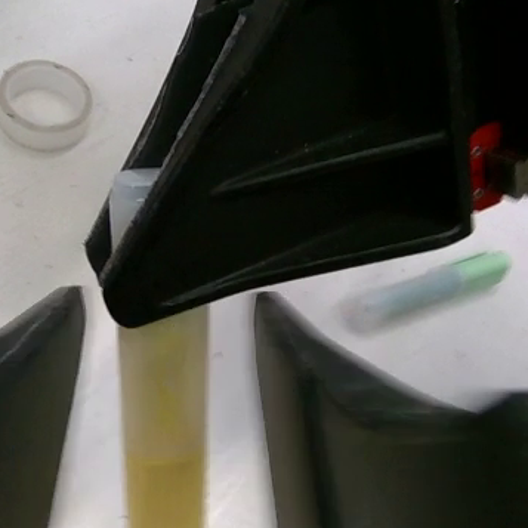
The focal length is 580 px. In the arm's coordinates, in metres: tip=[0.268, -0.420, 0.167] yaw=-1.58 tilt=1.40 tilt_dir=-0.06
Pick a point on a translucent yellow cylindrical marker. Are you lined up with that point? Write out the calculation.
Translucent yellow cylindrical marker: pixel (164, 440)
Spot straight below the gripper: (166, 303)
Offset right in the picture ≈ 0.004 m
Offset up in the picture ≈ -0.031 m
Picture right, in the arm's axes = (cos(yaw), sin(yaw)) = (cos(-1.58), sin(-1.58)) = (-0.009, -1.000)
Picture up, in the arm's axes = (-sin(yaw), cos(yaw)) = (1.000, -0.009)
Move = offset right · picture right + offset up · picture up = 0.004 · (-0.009, -1.000) + (-0.031) · (1.000, -0.009) = (-0.031, -0.004) m
New position = tip + move = (0.268, -0.420) + (-0.031, -0.004) = (0.237, -0.424) m
Length of the move = √((-0.031)² + (-0.004)²) = 0.031 m
Lined up (within 0.02 m)? 0.031 ≥ 0.02, so no
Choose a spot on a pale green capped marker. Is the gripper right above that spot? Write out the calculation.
Pale green capped marker: pixel (435, 290)
Spot straight below the gripper: (166, 303)
Offset right in the picture ≈ 0.202 m
Offset up in the picture ≈ 0.086 m
Picture right, in the arm's axes = (cos(yaw), sin(yaw)) = (cos(-1.58), sin(-1.58)) = (-0.009, -1.000)
Picture up, in the arm's axes = (-sin(yaw), cos(yaw)) = (1.000, -0.009)
Move = offset right · picture right + offset up · picture up = 0.202 · (-0.009, -1.000) + 0.086 · (1.000, -0.009) = (0.084, -0.203) m
New position = tip + move = (0.268, -0.420) + (0.084, -0.203) = (0.352, -0.623) m
Length of the move = √(0.084² + (-0.203)²) = 0.220 m
Lined up (within 0.02 m)? 0.220 ≥ 0.02, so no
